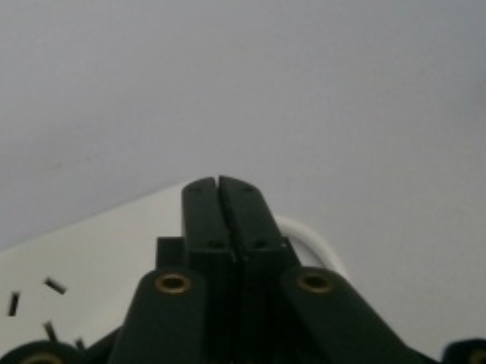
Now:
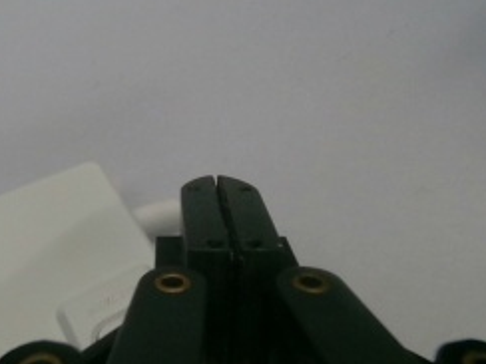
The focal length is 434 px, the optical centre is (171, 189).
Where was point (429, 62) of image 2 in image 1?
[455, 99]
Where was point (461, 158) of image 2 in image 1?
out of view
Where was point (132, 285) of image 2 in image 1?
hidden
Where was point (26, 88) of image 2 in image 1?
[117, 111]
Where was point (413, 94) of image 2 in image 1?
[443, 127]
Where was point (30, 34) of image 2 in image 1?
[114, 63]
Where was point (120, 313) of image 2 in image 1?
hidden
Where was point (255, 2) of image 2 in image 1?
[303, 40]
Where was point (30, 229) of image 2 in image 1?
[156, 232]
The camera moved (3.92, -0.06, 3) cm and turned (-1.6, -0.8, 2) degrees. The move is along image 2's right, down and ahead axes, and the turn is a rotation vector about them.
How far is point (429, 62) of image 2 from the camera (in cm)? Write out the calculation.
In image 1: (455, 99)
Lens distortion: small
Corrected for the turn = (455, 99) rotated by (1.6, 0.8, -2) degrees = (462, 75)
Shift in x = 462 − 429 = 33 px
Pixels from centre = 462 − 171 = 291 px
Depth = (focal length × move right − pixels from centre × move ahead) / shift = (434 × 3.92 − 291 × 3) / 33 = (1701.28 − 873) / 33 = 828.28 / 33 = 25.1 cm
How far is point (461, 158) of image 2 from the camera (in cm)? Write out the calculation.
In image 1: out of view, so can't triangulate
Depth by eye ≈ 20.0 cm
